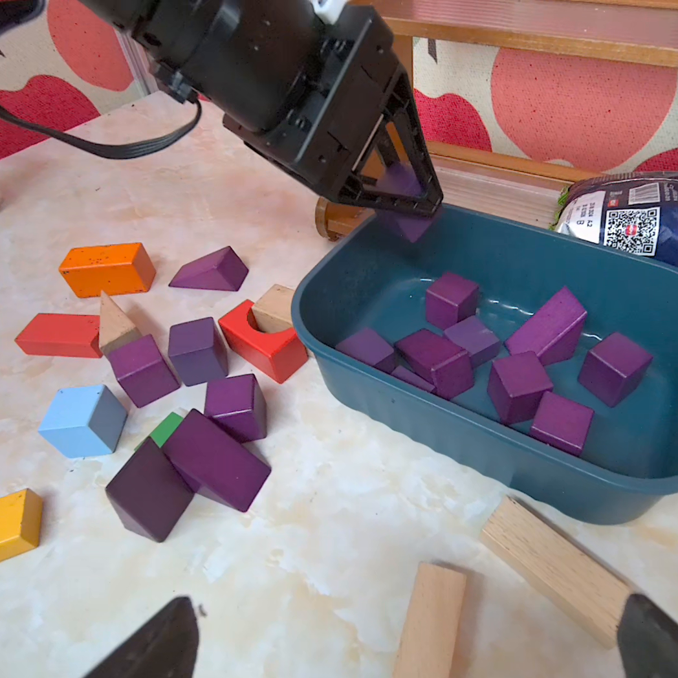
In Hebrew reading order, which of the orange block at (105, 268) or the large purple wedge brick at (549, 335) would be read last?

the orange block

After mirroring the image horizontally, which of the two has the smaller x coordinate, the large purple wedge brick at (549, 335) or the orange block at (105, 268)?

the large purple wedge brick

